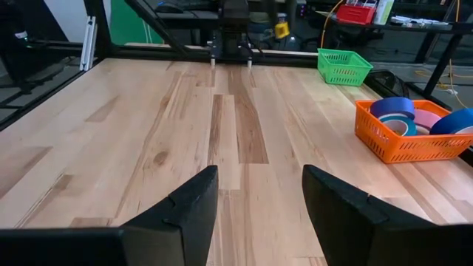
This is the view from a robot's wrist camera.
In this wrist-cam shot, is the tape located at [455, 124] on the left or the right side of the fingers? right
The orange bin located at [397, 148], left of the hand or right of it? right
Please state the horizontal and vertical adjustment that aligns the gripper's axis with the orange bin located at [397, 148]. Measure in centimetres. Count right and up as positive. 21.1, -8.3
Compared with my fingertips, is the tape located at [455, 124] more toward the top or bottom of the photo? top
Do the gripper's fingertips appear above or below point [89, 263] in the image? above
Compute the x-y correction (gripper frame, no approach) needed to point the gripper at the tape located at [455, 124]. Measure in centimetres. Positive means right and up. 28.8, -4.9
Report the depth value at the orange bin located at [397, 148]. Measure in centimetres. 33.6
